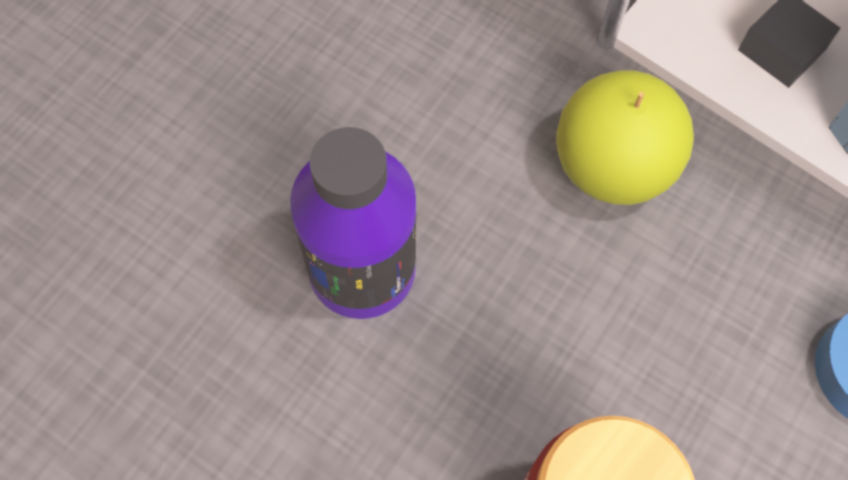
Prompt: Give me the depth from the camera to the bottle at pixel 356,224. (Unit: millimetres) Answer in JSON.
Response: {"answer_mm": 395}

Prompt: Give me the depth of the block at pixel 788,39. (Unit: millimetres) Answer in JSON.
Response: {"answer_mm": 510}

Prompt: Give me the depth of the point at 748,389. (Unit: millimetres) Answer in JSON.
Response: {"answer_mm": 466}

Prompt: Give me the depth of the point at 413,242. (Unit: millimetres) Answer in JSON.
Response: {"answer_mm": 439}

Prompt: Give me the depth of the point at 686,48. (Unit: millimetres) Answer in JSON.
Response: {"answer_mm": 532}

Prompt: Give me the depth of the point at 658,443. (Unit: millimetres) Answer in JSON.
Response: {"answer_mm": 361}

